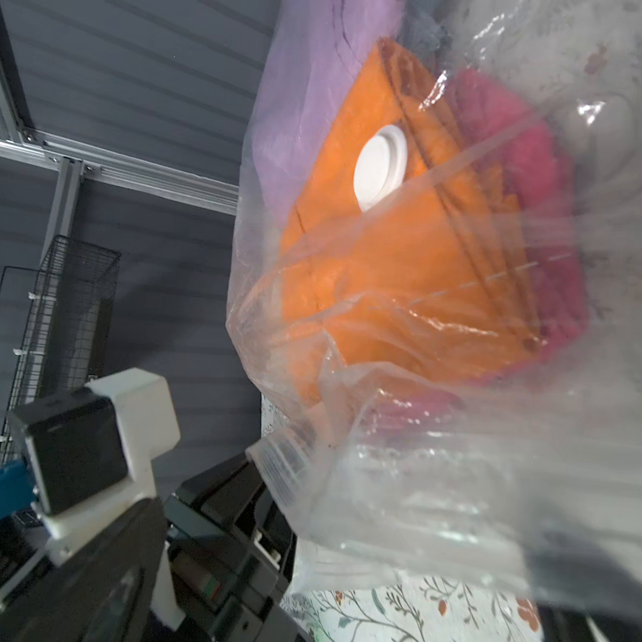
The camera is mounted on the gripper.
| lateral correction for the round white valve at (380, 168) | right |
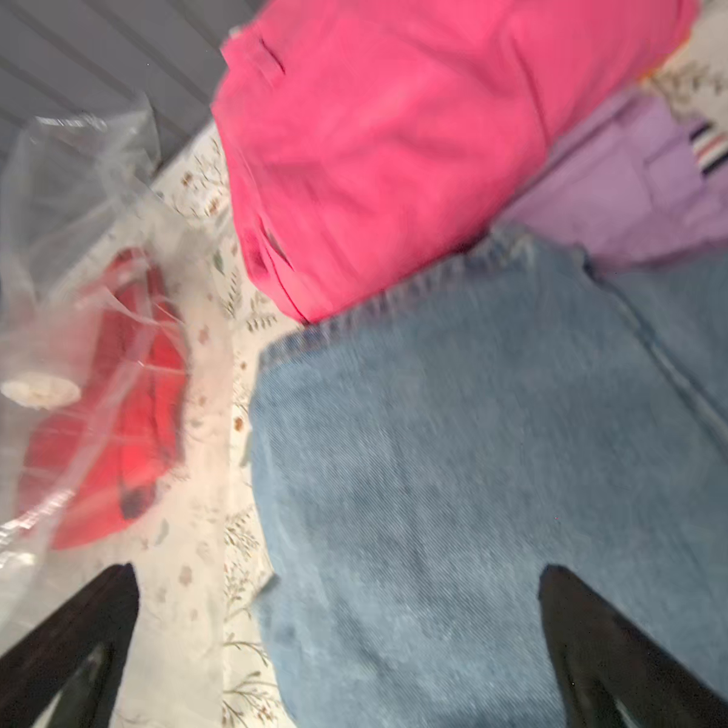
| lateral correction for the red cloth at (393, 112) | right |
